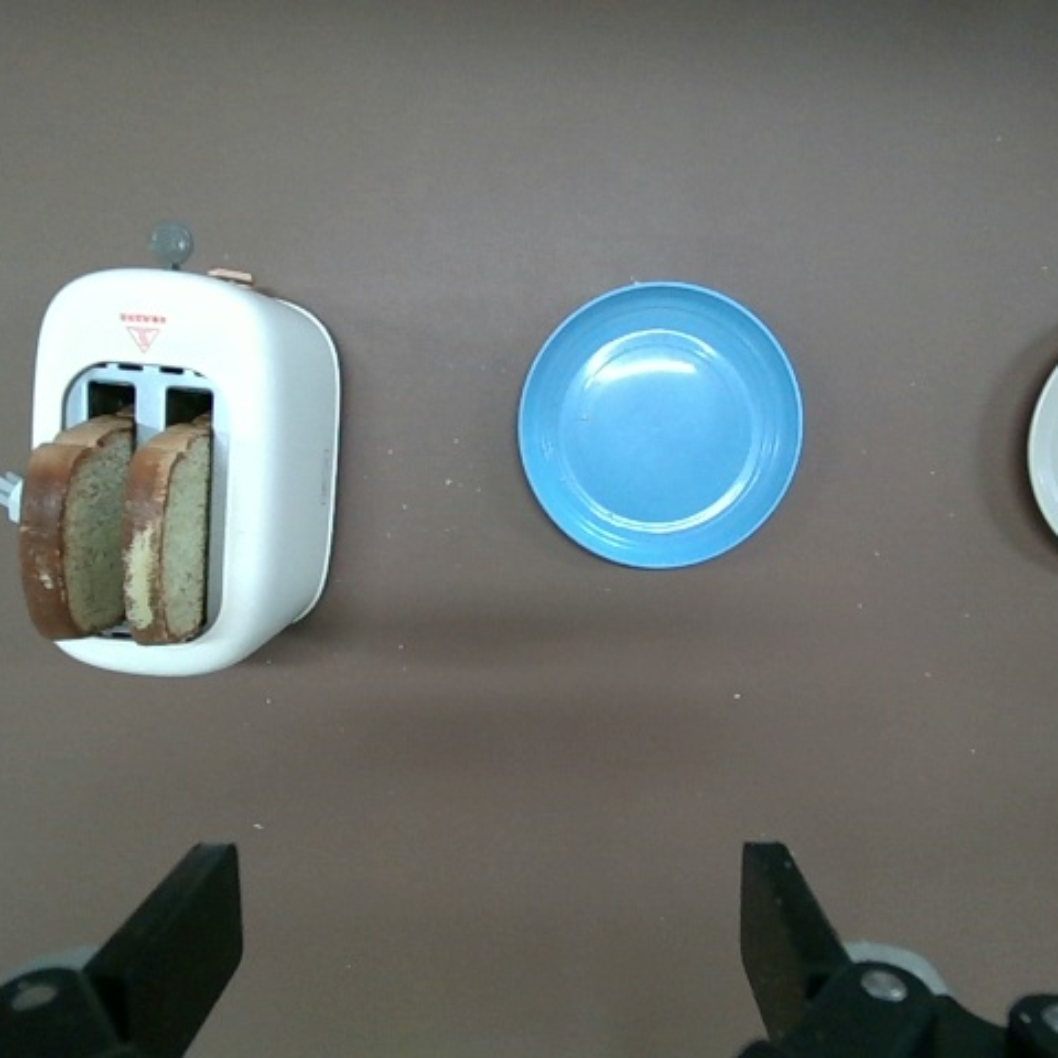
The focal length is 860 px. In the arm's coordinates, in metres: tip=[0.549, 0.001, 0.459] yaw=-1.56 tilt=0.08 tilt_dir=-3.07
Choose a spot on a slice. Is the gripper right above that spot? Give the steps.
Slice: pixel (71, 494)
Going straight down, the gripper lands at: (530, 518)
Error right in the picture ≈ -0.208 m
Error up in the picture ≈ 0.048 m
Picture right, in the arm's axes = (cos(yaw), sin(yaw)) = (cos(-1.56), sin(-1.56)) = (0.011, -1.000)
Picture up, in the arm's axes = (-sin(yaw), cos(yaw)) = (1.000, 0.011)
Move = error right · picture right + error up · picture up = -0.208 · (0.011, -1.000) + 0.048 · (1.000, 0.011) = (0.046, 0.209) m
Target = tip + move = (0.549, 0.001) + (0.046, 0.209) = (0.595, 0.210) m
Distance to move = √(0.046² + 0.209²) = 0.214 m
Lined up (within 0.02 m)? 0.214 ≥ 0.02, so no
